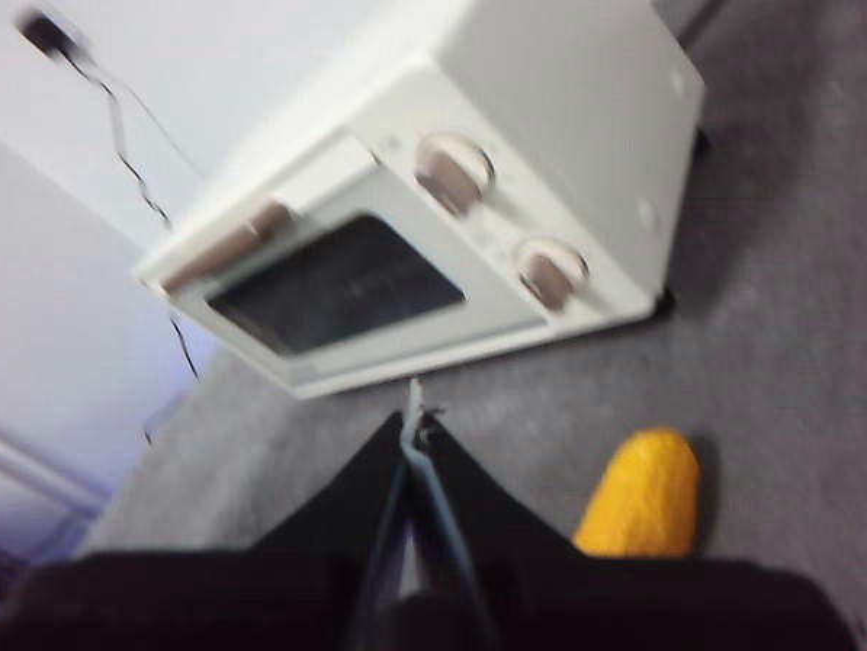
If you crop this photo from the bottom edge upward, is the corn at (644, 499) the last of the two to be cut away, compared with the oven at (433, 185)?
Answer: no
A person stands opposite the camera, facing it. Is 'reach right from the oven at (433, 185)' the right advice for getting the corn at (644, 499)?
Answer: no
To crop the oven at (433, 185) out of this picture while leaving the corn at (644, 499) in, which edge, left or right, should the crop come from?
Answer: left
